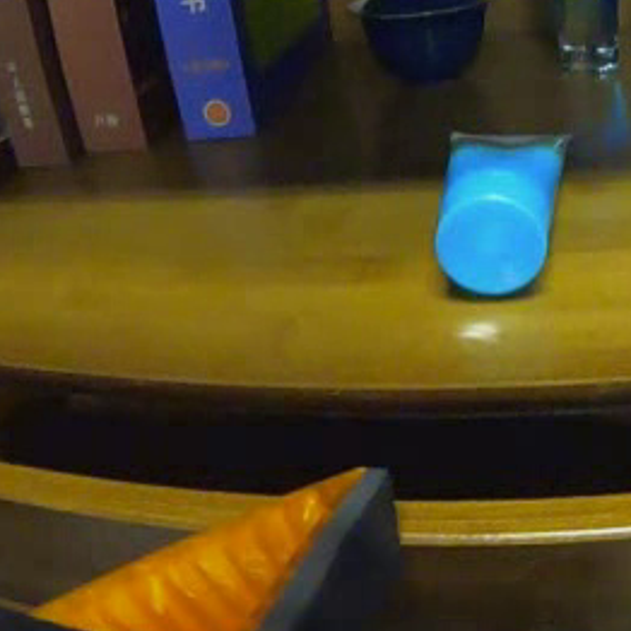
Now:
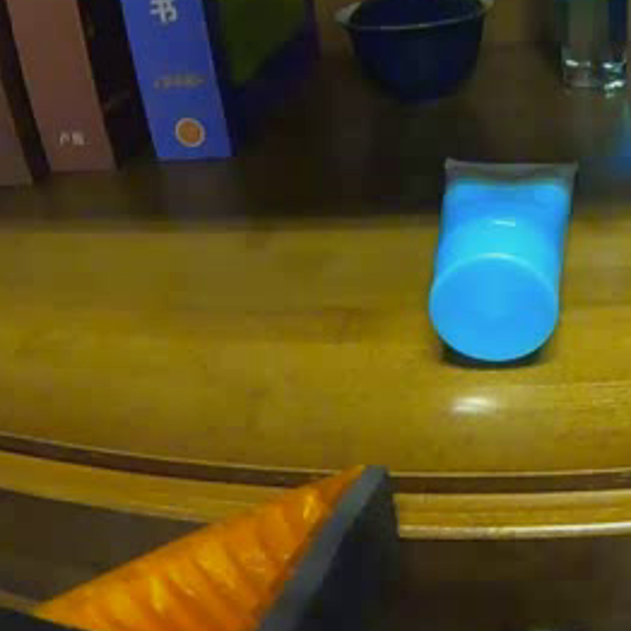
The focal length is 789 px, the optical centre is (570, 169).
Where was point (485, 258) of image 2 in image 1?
[482, 201]
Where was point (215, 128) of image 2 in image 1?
[240, 109]
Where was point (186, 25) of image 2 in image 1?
[214, 14]
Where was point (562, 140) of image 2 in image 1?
[559, 117]
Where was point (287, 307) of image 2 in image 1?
[311, 256]
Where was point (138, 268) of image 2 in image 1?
[174, 229]
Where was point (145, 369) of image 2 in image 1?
[184, 310]
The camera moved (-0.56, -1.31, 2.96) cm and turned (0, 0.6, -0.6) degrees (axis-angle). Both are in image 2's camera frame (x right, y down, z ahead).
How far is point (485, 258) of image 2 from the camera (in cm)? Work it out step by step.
In image 1: (482, 201)
Lens distortion: too large to triangulate
Depth ≈ 16.4 cm
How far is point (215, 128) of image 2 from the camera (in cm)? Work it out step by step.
In image 1: (240, 109)
Lens distortion: too large to triangulate
Depth ≈ 30.4 cm
